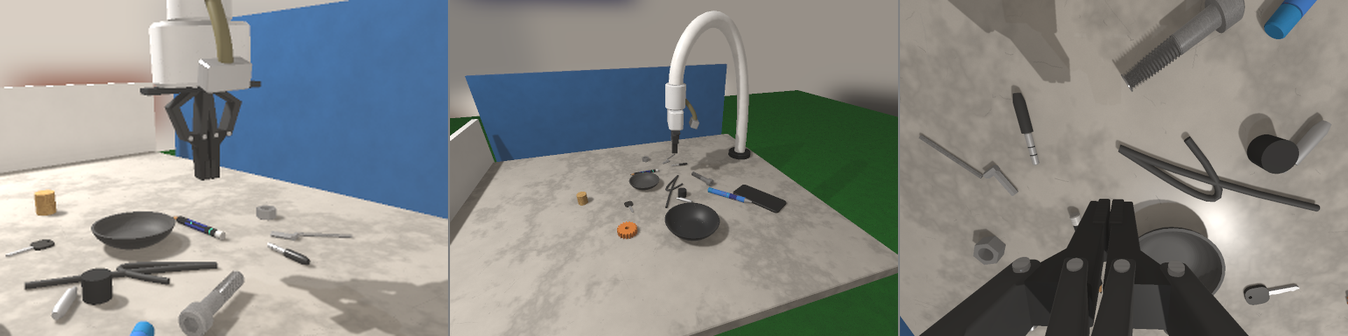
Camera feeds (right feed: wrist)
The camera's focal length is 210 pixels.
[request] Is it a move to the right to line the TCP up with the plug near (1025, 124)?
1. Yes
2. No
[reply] 2
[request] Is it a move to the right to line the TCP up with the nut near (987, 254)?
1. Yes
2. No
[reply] 2
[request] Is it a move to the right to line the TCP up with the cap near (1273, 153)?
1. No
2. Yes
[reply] 2
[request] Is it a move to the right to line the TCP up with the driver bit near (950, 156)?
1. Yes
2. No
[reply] 2
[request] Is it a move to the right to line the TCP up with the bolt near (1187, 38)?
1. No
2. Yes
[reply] 2
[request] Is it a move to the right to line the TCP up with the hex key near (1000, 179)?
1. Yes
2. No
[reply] 2
